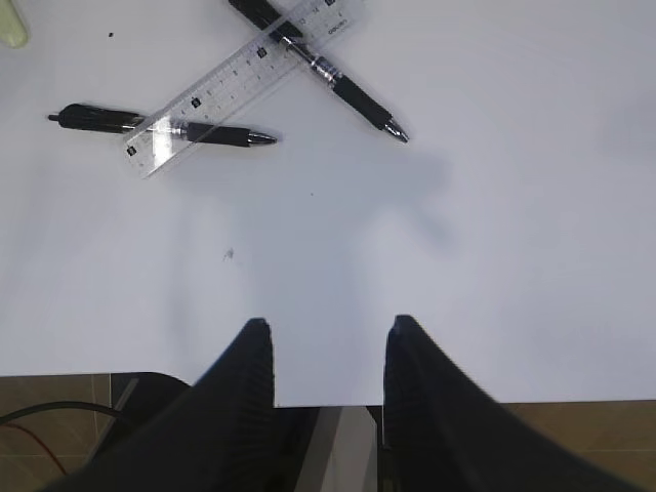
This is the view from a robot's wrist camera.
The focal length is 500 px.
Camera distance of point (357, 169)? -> 0.304 m
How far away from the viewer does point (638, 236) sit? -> 0.285 m
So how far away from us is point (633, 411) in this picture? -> 1.058 m
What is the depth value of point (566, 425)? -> 1.081 m
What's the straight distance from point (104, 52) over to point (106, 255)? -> 0.129 m
